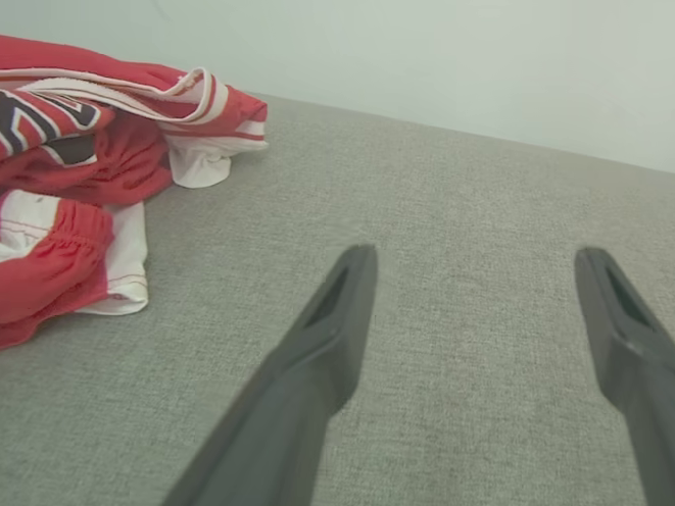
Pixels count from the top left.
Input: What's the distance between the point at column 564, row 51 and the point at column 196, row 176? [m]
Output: 0.463 meters.
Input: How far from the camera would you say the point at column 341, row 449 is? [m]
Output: 0.201 meters.
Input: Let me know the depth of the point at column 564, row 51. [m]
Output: 0.550 meters.
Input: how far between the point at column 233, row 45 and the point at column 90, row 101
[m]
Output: 0.413 meters.
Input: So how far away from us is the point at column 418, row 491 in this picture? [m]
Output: 0.188 meters.
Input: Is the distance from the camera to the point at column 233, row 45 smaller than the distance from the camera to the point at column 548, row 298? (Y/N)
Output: N.
